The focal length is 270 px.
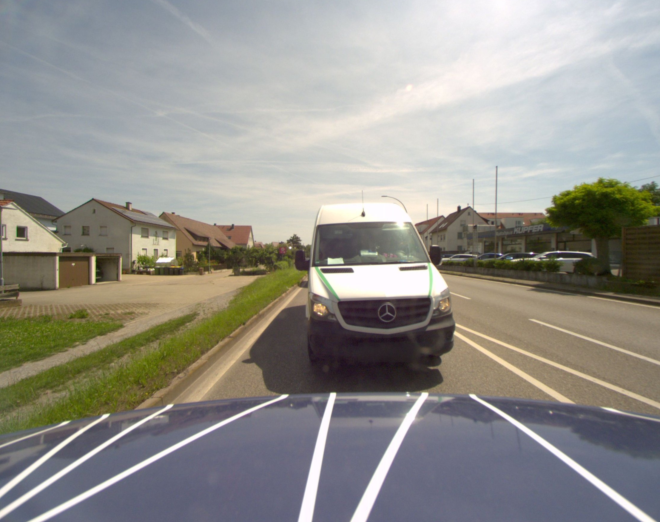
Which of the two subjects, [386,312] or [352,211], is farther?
[352,211]

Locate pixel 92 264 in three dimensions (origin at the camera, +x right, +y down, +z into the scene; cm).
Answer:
(-1853, 23, 2147)

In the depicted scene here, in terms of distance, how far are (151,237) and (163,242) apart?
9.73 feet

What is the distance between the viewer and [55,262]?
18619 mm

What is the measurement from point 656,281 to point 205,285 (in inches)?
949

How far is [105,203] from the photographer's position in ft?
114

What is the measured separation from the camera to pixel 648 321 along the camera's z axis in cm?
615

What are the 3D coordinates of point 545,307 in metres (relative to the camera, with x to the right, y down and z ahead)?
(6.40, 1.37, 8.01)

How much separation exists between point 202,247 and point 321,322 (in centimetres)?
5684

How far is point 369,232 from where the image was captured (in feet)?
14.6

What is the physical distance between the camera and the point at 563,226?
11.6 metres

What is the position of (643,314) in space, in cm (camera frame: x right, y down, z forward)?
(793, 134, 677)

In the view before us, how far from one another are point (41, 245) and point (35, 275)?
23.7 feet

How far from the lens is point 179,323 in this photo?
28.0ft

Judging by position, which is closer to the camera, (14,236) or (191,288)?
(191,288)

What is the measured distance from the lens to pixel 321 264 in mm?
4850

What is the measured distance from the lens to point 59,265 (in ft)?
61.6

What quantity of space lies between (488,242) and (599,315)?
115ft

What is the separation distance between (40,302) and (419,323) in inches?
739

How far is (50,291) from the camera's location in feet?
61.2

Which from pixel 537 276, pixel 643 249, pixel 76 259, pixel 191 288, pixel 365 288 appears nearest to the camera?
pixel 365 288

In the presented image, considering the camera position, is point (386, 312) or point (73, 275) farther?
point (73, 275)

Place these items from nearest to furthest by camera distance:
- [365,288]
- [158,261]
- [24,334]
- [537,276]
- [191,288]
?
[365,288]
[24,334]
[537,276]
[191,288]
[158,261]
